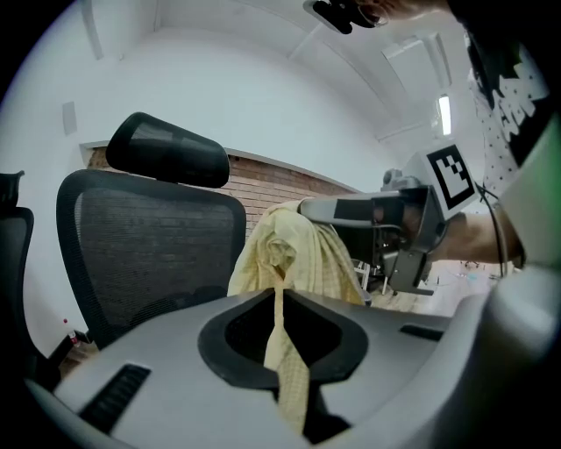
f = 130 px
**Question:** Let me know the depth of pixel column 354, row 126. Tell me briefly.
**Answer:** Somewhere near 168.8 centimetres.

**Question:** Let me know the depth of pixel column 276, row 155. Tell me briefly.
**Answer:** Somewhere near 102.8 centimetres.

**Question:** Let me know the depth of pixel column 291, row 225. Tell me briefly.
**Answer:** Somewhere near 13.5 centimetres.

